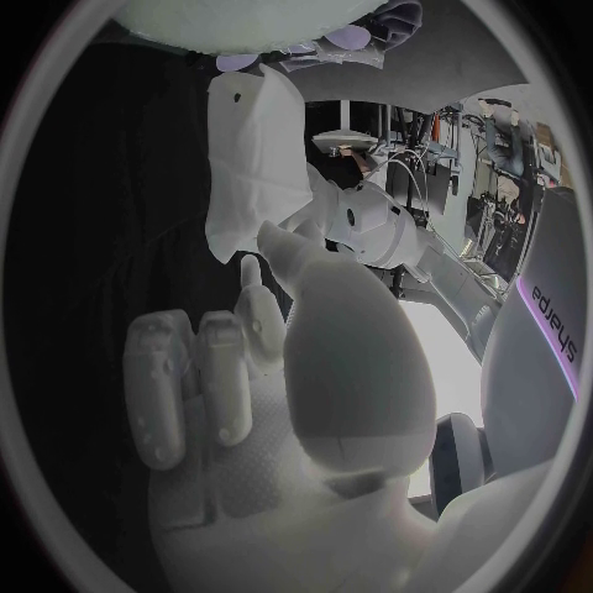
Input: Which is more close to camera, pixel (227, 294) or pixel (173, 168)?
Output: Pixel (173, 168)
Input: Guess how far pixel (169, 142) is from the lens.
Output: Approximately 0.389 m
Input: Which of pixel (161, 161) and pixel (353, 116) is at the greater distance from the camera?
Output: Pixel (353, 116)
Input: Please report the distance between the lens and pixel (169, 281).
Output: Approximately 0.515 m
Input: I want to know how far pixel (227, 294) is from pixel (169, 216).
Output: Approximately 0.496 m
